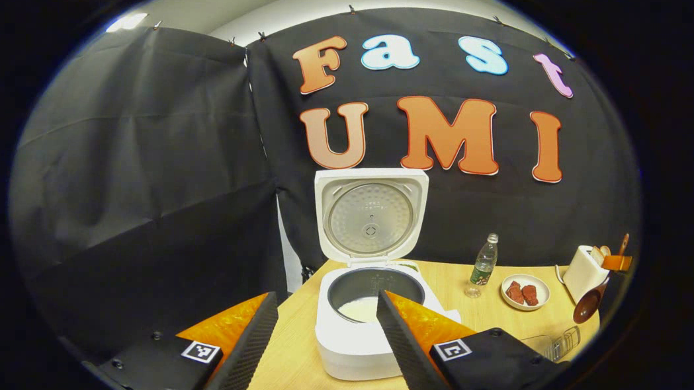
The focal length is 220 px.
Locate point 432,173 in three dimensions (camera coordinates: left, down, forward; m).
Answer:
(-0.302, -0.091, 0.706)

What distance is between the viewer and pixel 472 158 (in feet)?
2.060

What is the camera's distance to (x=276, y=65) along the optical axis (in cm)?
88.3

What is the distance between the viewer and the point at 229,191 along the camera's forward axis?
766 mm

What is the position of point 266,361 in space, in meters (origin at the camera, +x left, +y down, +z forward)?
(0.171, 0.427, 0.311)

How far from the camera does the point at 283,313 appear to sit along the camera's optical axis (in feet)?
1.646

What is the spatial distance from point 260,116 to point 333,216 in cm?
84.4

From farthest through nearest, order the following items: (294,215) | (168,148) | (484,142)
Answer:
1. (294,215)
2. (484,142)
3. (168,148)

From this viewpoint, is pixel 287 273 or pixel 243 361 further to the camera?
pixel 287 273

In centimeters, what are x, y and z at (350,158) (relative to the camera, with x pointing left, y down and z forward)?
(-1.5, -16.9, 86.0)

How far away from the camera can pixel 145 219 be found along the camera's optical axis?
15.72 inches

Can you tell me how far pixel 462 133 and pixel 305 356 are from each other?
2.825ft

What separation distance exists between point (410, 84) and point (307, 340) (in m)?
0.957

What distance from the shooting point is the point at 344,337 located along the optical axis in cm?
23.6

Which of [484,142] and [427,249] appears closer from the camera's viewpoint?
[484,142]

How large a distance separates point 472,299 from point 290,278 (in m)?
1.149

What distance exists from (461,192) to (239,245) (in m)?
0.938

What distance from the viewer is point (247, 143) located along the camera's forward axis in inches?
35.24

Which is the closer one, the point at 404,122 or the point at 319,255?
the point at 404,122

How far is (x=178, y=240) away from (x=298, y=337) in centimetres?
51.2

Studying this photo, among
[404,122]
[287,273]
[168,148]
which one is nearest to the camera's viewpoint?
[168,148]

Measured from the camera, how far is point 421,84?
63.2cm

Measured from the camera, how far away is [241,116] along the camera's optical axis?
870 millimetres
